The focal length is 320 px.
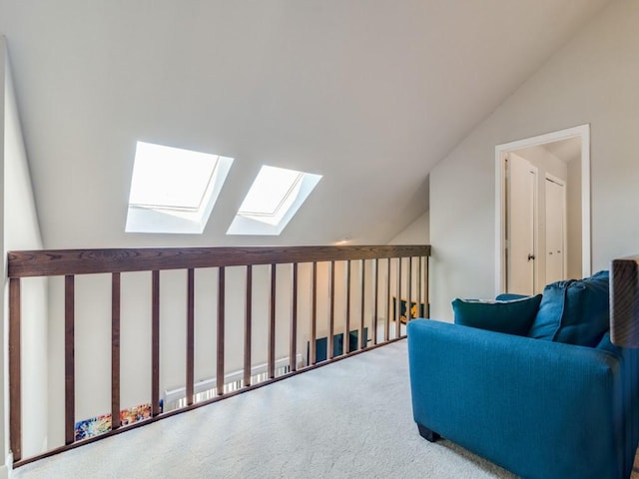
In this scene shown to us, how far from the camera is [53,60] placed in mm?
1626

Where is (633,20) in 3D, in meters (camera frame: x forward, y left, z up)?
(2.46, -2.38, 1.66)

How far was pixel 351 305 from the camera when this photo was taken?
544 cm

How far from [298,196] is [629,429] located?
9.58 feet

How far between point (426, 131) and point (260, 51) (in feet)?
6.05

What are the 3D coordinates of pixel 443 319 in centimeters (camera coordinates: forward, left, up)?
(369, -141, -91)

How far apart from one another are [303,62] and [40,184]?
191cm

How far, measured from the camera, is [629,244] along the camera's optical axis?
248 cm

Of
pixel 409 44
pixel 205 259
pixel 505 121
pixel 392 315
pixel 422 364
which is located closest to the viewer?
pixel 422 364

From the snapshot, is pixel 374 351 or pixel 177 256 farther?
pixel 374 351

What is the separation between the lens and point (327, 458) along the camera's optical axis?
144 cm

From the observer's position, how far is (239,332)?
13.2ft

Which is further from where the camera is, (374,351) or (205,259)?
(374,351)

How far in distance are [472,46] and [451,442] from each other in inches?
104

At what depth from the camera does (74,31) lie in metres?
1.56

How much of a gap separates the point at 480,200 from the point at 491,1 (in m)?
1.74

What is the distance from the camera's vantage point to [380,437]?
5.21 feet

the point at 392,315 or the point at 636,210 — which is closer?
the point at 636,210

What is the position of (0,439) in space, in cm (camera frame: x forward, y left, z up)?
(127, 124, -78)

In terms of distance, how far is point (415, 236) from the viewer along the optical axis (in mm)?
5078

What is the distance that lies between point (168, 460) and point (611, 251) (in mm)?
3291

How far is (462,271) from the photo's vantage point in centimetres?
348

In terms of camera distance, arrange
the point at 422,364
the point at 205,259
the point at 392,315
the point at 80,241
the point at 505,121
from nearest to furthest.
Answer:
the point at 422,364
the point at 205,259
the point at 80,241
the point at 505,121
the point at 392,315
